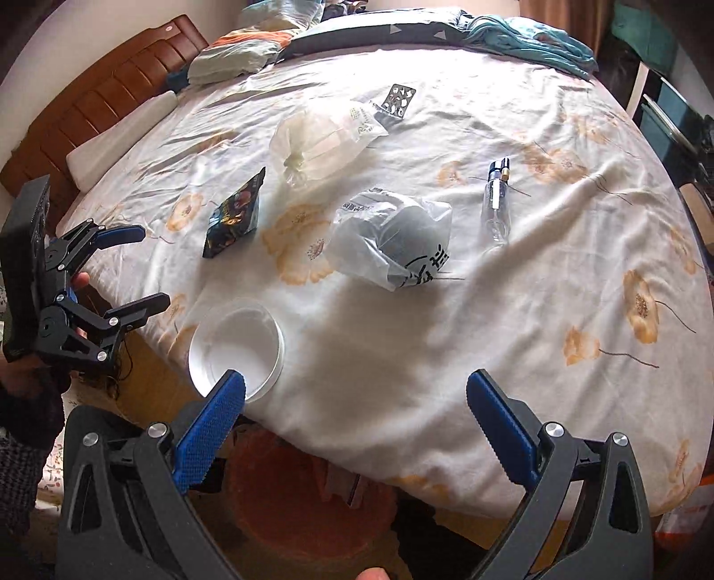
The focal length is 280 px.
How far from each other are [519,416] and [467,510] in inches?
5.33

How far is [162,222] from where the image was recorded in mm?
349

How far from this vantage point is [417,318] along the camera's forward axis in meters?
0.196

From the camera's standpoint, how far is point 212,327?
0.233 meters

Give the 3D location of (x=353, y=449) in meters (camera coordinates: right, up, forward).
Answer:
(0.000, -0.103, 0.166)

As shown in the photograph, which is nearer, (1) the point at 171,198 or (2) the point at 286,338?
(2) the point at 286,338

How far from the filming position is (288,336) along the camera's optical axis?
213 mm

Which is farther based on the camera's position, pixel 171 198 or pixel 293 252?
pixel 171 198

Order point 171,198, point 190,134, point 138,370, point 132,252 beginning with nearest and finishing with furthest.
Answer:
point 132,252
point 171,198
point 190,134
point 138,370

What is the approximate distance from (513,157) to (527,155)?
0.023m

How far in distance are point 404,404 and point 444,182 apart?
212 millimetres

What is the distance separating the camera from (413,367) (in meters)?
0.181

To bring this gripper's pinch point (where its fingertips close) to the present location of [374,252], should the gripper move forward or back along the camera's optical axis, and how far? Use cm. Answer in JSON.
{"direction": "forward", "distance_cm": 3.3}

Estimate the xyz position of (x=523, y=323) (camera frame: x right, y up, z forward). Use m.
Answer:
(0.126, -0.019, 0.176)

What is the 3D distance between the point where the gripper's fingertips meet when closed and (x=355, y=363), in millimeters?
63

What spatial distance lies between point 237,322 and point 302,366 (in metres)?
0.077

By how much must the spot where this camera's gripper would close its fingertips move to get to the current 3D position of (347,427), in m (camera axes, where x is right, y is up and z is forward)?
(-0.005, -0.052, 0.044)

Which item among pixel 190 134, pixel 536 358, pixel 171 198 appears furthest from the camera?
pixel 190 134

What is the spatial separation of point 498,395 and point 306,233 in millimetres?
221

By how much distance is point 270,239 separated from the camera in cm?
26.4

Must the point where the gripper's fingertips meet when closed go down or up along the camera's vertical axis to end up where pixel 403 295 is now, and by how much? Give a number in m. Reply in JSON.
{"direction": "up", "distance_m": 0.038}

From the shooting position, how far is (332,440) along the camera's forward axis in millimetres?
172

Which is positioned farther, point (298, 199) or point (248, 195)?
point (298, 199)

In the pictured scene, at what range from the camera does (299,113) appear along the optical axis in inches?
8.92

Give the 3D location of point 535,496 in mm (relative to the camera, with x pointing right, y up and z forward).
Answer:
(42, -46, 40)

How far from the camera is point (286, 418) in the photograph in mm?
186

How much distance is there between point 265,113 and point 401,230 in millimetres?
472
